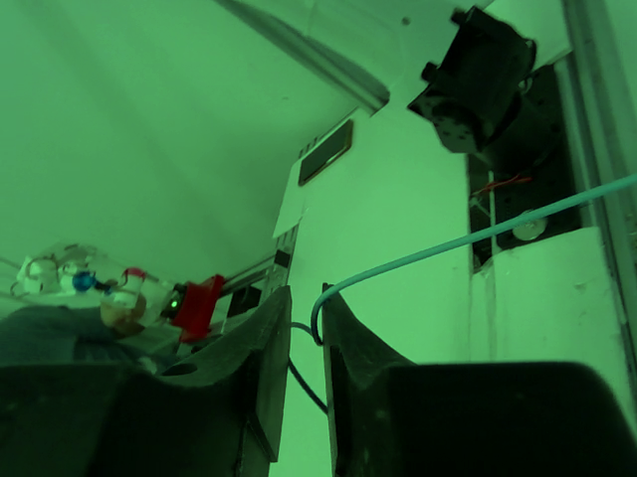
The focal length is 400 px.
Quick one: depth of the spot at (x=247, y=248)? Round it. 134 centimetres
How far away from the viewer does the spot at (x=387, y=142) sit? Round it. 61 centimetres
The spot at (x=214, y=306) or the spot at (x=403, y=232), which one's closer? the spot at (x=403, y=232)
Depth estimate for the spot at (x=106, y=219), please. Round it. 122 centimetres
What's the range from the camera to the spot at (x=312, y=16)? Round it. 28 centimetres
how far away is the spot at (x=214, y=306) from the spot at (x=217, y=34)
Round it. 54 centimetres
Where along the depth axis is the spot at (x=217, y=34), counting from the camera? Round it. 71 centimetres
